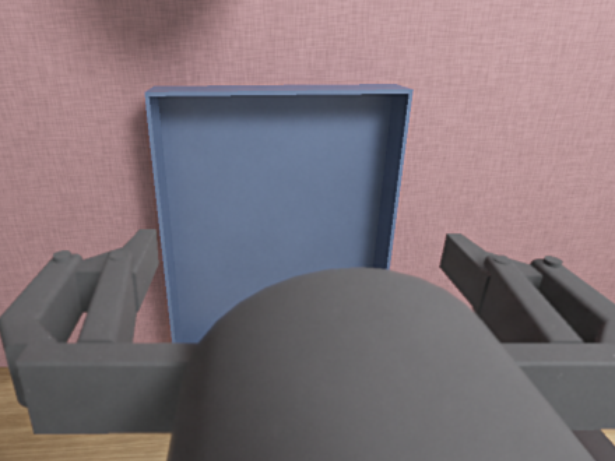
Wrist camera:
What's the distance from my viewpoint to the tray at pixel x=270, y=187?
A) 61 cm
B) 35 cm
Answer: B
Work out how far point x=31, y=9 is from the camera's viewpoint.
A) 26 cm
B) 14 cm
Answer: A
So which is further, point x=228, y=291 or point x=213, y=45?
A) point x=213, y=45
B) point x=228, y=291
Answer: B
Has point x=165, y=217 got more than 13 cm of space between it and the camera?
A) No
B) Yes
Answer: B
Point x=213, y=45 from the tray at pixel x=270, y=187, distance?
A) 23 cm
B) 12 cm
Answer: B
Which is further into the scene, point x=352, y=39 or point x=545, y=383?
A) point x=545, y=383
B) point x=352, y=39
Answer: B
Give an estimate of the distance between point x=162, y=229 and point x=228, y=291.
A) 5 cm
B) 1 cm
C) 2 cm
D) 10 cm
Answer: D
